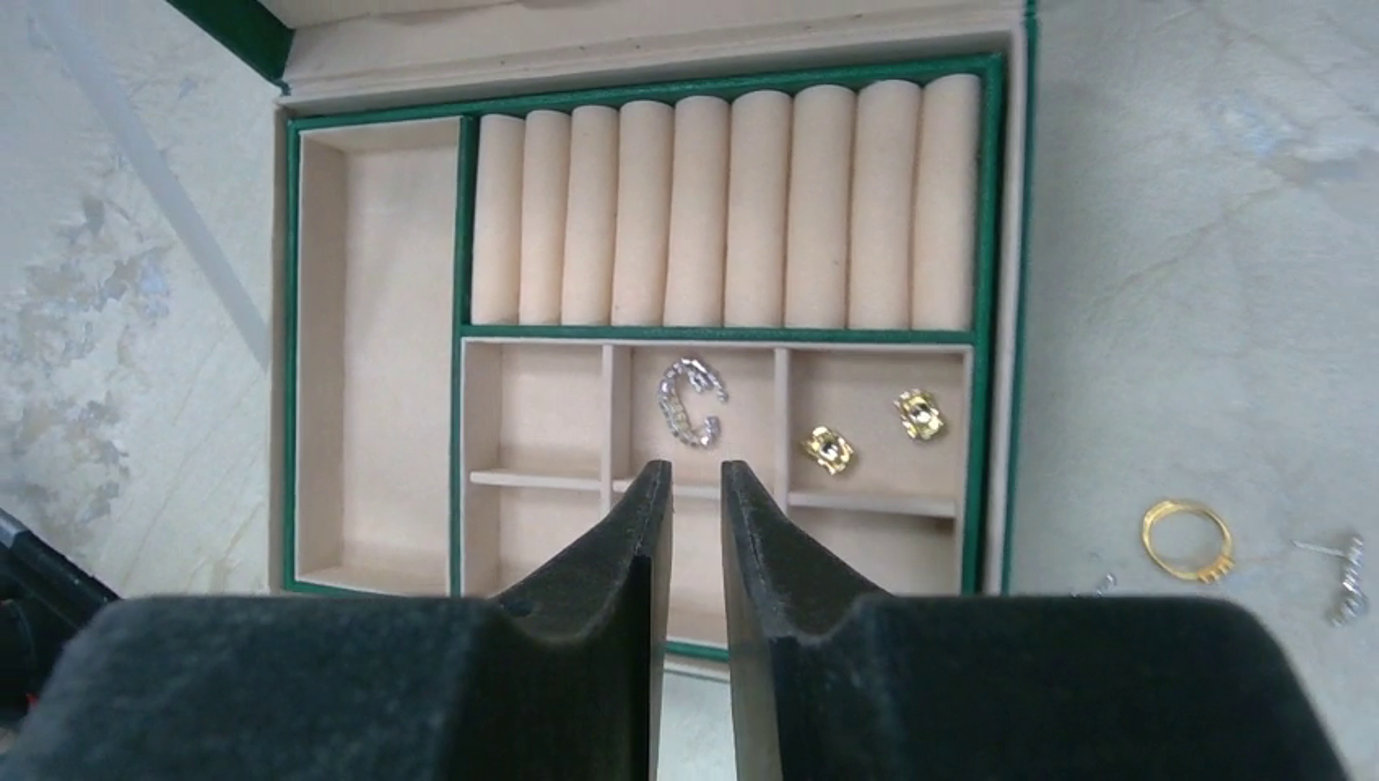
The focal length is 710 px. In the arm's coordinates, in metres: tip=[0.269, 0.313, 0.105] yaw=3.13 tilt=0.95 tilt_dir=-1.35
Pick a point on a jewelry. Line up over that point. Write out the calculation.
Jewelry: pixel (1174, 505)
Going straight down, the gripper lands at: (783, 451)
Gap right in the image ≈ 0.116 m
Gap up in the image ≈ -0.014 m
Image right, in the arm's axes = (cos(yaw), sin(yaw)) = (cos(3.13), sin(3.13)) = (-1.000, 0.012)
Image up, in the arm's axes = (-sin(yaw), cos(yaw)) = (-0.012, -1.000)
Move = gap right * image right + gap up * image up = 0.116 * (-1.000, 0.012) + (-0.014) * (-0.012, -1.000) = (-0.116, 0.015) m
Goal = tip + move = (0.269, 0.313) + (-0.116, 0.015) = (0.153, 0.328) m
Distance to move = sqrt((-0.116)^2 + 0.015^2) = 0.117 m
Lined up to begin with (within 0.02 m)? 0.117 >= 0.02, so no
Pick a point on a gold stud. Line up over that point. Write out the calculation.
Gold stud: pixel (825, 446)
Going straight down, the gripper lands at: (783, 451)
Gap right in the image ≈ 0.020 m
Gap up in the image ≈ 0.004 m
Image right, in the arm's axes = (cos(yaw), sin(yaw)) = (cos(3.13), sin(3.13)) = (-1.000, 0.012)
Image up, in the arm's axes = (-sin(yaw), cos(yaw)) = (-0.012, -1.000)
Move = gap right * image right + gap up * image up = 0.020 * (-1.000, 0.012) + 0.004 * (-0.012, -1.000) = (-0.020, -0.004) m
Goal = tip + move = (0.269, 0.313) + (-0.020, -0.004) = (0.249, 0.309) m
Distance to move = sqrt((-0.020)^2 + (-0.004)^2) = 0.02040 m
Lined up to begin with (within 0.02 m)? 0.02040 >= 0.02, so no
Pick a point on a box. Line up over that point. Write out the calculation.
Box: pixel (467, 431)
Going straight down, the gripper lands at: (783, 451)
Gap right in the image ≈ -0.085 m
Gap up in the image ≈ 0.008 m
Image right, in the arm's axes = (cos(yaw), sin(yaw)) = (cos(3.13), sin(3.13)) = (-1.000, 0.012)
Image up, in the arm's axes = (-sin(yaw), cos(yaw)) = (-0.012, -1.000)
Move = gap right * image right + gap up * image up = -0.085 * (-1.000, 0.012) + 0.008 * (-0.012, -1.000) = (0.085, -0.009) m
Goal = tip + move = (0.269, 0.313) + (0.085, -0.009) = (0.354, 0.304) m
Distance to move = sqrt(0.085^2 + (-0.009)^2) = 0.085 m
Lined up to begin with (within 0.02 m)? 0.085 >= 0.02, so no
